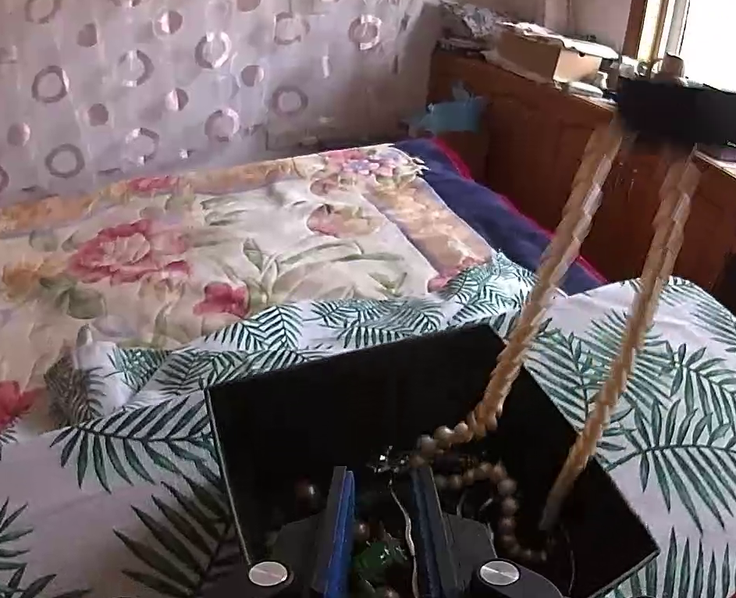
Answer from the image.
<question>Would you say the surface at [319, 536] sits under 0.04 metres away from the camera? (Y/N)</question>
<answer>N</answer>
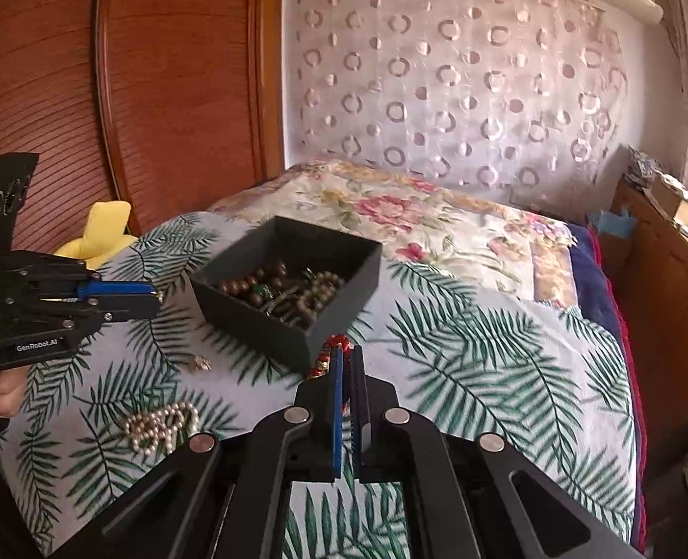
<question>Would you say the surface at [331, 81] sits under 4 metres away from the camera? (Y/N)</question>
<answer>Y</answer>
